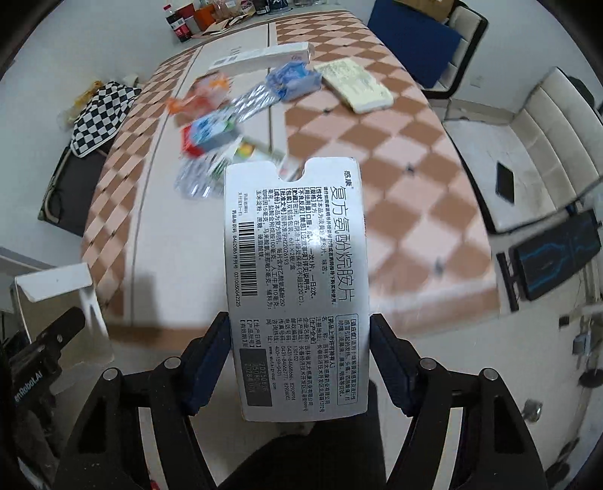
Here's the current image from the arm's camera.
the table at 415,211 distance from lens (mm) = 217
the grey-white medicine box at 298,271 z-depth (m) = 0.096
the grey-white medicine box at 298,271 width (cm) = 6.1
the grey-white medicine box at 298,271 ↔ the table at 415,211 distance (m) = 0.178
